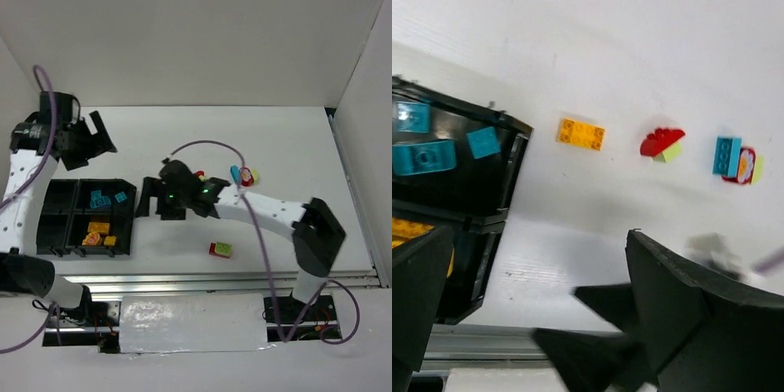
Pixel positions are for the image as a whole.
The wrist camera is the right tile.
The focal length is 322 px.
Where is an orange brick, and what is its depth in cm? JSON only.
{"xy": [581, 132], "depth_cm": 42.7}
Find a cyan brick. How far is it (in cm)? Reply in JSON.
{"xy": [725, 155], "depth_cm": 52.5}
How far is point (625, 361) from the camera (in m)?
0.242
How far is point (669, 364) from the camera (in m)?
0.094
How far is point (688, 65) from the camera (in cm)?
48.3
